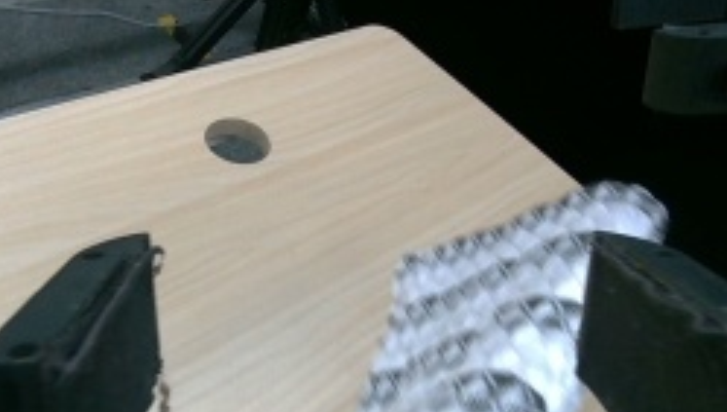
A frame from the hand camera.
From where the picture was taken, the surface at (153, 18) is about 62 inches away.
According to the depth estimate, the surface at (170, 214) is 16 inches from the camera.
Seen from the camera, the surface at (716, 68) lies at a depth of 7 inches.
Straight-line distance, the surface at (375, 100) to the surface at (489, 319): 16 inches.
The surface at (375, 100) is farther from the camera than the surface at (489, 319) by 15 inches.
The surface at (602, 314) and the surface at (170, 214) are 14 inches apart.
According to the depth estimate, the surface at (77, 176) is 16 inches from the camera.
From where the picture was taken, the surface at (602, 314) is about 4 inches away.
